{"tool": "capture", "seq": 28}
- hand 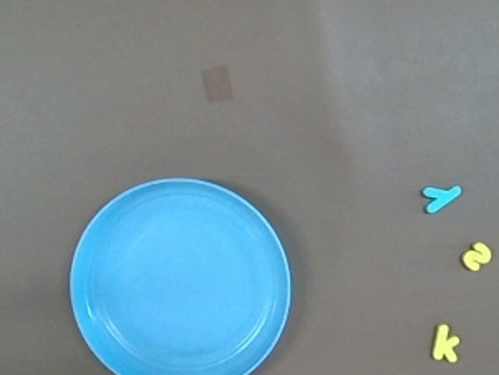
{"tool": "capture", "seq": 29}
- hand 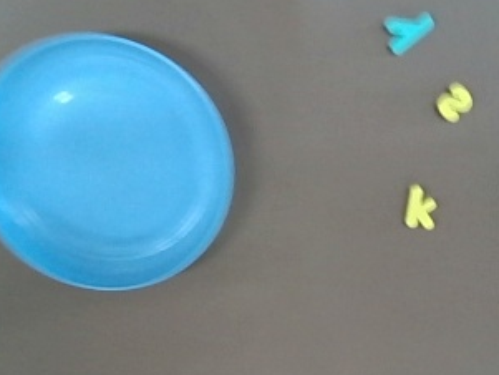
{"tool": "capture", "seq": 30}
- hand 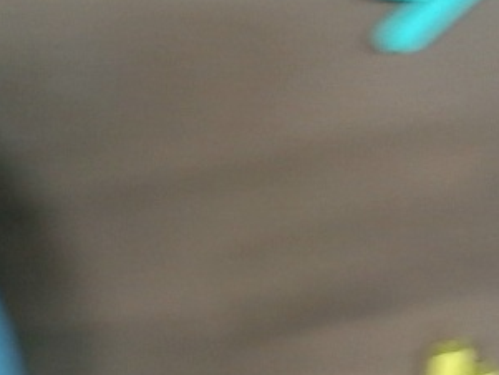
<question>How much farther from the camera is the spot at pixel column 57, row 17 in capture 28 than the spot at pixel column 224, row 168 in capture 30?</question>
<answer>39.1cm</answer>
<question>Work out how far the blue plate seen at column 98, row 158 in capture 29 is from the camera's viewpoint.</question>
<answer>Around 50.6cm</answer>
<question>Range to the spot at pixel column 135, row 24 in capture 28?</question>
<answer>Around 58.7cm</answer>
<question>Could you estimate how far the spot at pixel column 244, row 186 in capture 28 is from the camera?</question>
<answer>Around 58.9cm</answer>
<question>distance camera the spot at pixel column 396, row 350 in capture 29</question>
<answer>Around 55.2cm</answer>
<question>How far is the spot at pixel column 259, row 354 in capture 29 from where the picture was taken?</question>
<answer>Around 55.6cm</answer>
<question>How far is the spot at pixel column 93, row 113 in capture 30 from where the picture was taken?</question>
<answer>Around 19.2cm</answer>
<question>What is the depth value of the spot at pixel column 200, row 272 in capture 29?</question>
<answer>Around 53.5cm</answer>
